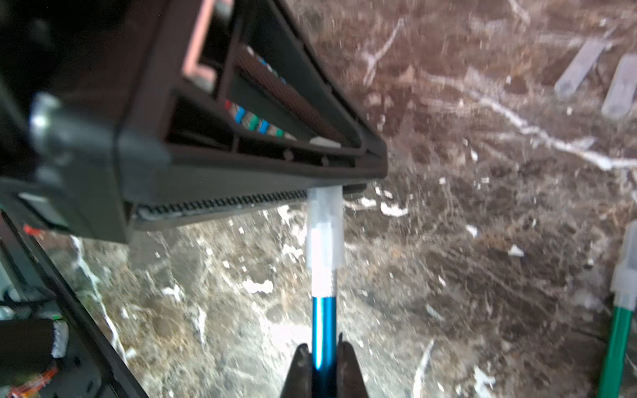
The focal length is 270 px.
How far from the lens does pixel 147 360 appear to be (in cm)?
26.9

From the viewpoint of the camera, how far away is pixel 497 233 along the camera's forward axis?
188 mm

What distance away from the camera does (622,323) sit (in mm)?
147

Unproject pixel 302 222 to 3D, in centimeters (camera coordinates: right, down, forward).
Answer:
(-1.5, 2.0, 24.8)

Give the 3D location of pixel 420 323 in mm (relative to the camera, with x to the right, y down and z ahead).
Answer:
(73, 82, 190)

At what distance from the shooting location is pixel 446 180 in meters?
0.210

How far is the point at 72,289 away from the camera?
34.3cm

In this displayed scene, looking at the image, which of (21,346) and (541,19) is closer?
(541,19)

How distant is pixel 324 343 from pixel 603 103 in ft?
0.800

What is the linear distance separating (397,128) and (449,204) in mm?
76

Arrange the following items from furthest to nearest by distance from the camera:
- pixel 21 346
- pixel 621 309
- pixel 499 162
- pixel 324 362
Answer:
pixel 21 346, pixel 499 162, pixel 621 309, pixel 324 362

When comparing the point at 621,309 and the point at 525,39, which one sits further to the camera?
the point at 525,39

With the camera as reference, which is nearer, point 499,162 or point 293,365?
point 293,365

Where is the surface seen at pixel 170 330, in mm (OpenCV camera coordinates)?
(-148, 123, 269)

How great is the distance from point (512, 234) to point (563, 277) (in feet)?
0.115

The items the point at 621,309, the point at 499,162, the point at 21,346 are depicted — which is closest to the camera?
the point at 621,309

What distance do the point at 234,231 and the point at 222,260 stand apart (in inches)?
1.15

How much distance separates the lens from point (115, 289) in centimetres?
31.4

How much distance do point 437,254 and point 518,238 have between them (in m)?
0.052

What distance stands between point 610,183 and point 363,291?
6.89 inches

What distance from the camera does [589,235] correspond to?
169mm

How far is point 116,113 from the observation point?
1.61 inches

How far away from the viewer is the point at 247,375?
0.227 m
